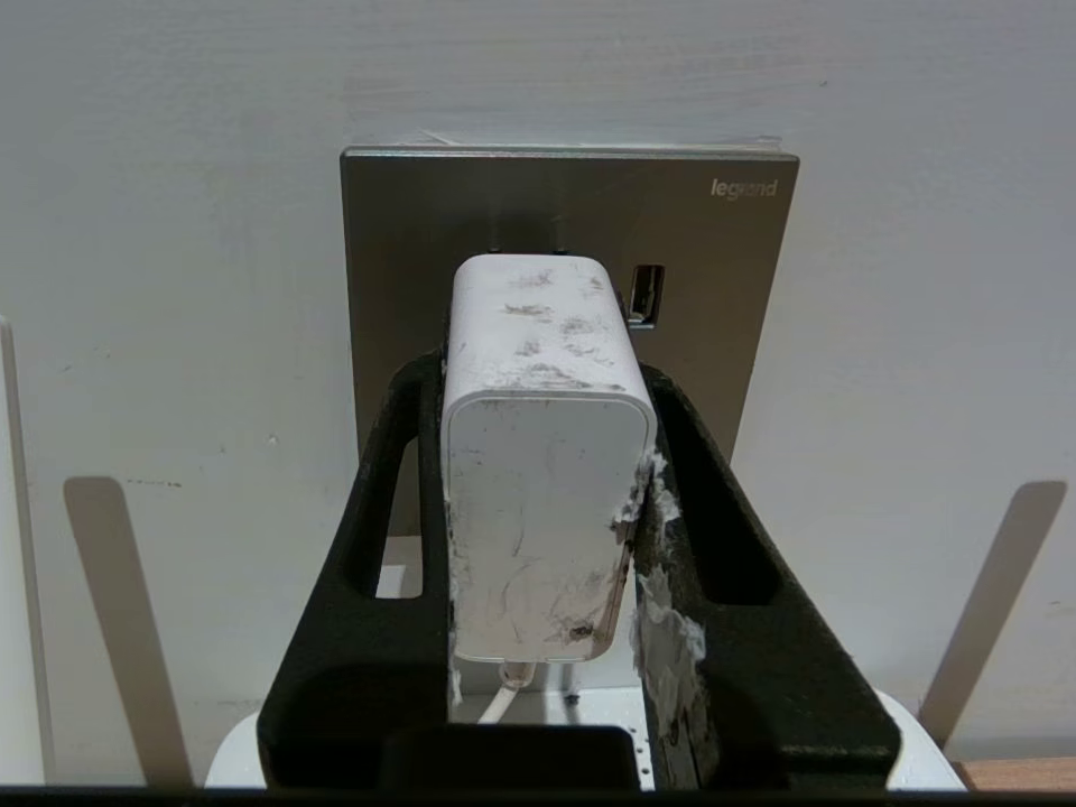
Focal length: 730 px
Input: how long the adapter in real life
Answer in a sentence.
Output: The real-world length of the adapter comes to approximately 6 centimetres.
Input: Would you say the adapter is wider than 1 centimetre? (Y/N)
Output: Y
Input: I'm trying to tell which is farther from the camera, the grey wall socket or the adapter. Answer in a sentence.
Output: Of the grey wall socket and the adapter, the one farther from the camera is the grey wall socket.
